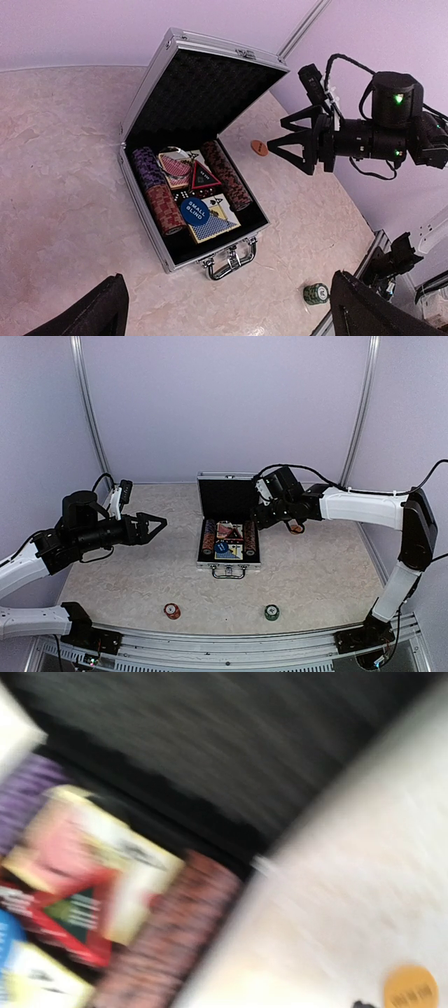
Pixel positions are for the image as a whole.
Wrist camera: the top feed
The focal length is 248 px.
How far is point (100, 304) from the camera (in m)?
0.071
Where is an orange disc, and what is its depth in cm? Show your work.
Pixel: (259, 148)
Opposite edges: (253, 140), (267, 155)
Apparent span = √((267 − 253)² + (155 − 140)²) = 21 px
True span ≈ 5.1 cm
Depth = focal length × true span / apparent span = 248 × 5.1 / 21 = 60.2 cm
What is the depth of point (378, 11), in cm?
58.5
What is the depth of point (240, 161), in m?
0.544
